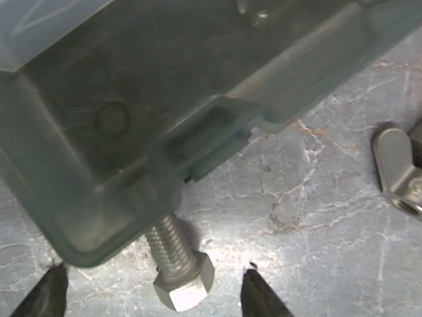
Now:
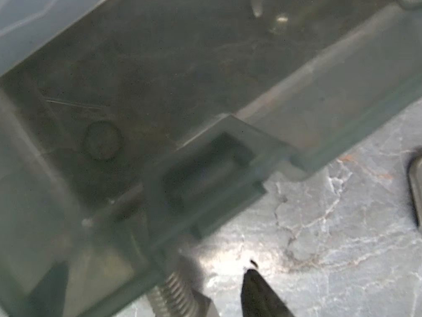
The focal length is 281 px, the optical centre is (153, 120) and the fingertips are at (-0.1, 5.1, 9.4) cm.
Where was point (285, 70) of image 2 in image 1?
[265, 57]
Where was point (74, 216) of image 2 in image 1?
[88, 184]
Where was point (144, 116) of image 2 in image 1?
[148, 97]
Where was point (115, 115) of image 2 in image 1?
[123, 96]
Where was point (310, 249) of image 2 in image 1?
[291, 213]
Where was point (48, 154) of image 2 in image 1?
[66, 131]
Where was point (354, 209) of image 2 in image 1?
[327, 177]
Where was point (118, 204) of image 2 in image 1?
[125, 173]
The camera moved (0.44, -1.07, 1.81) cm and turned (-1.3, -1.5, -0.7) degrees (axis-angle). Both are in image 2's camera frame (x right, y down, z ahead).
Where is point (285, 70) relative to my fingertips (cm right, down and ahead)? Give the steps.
In image 1: (265, 57)
Lens distortion: small, but non-square pixels can throw off triangulation
Depth by eye ~ 10.7 cm
Right of the camera = (x - centre x) * depth / focal length = (285 - 153) * 10.7 / 281 = 5.0 cm
Down from the camera = (y - centre y) * depth / focal length = (70 - 120) * 10.7 / 281 = -1.9 cm
From the fingertips = (right, down, depth) - fingertips = (5.0, -1.9, 10.7) - (-0.1, 5.1, 9.4) = (5.1, -7.0, 1.3) cm
Would closing now pinch that exact spot? no
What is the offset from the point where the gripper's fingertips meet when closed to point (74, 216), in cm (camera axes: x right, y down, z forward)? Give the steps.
In image 1: (88, 184)
Lens distortion: small
With the camera's turn undone = (88, 184) rotated by (1.3, 1.5, 0.7) degrees = (95, 176)
Parallax in y = 176 - 216 = -40 px
Pixels from centre = 176 - 120 = 56 px
Depth = (focal length * move down - pixels from centre * move ahead) / parallax = (281 * (-1.07) - 56 * 1.81) / (-40) = (-300.67 - 101.36) / (-40) = -402.03 / (-40) = 10.1 cm
Right of the camera ~ -2.9 cm
Down from the camera ~ 3.2 cm
From the fingertips = (right, down, depth) - fingertips = (-2.9, 3.2, 10.1) - (-0.1, 5.1, 9.4) = (-2.8, -1.9, 0.7) cm
Would closing now pinch that exact spot? maybe
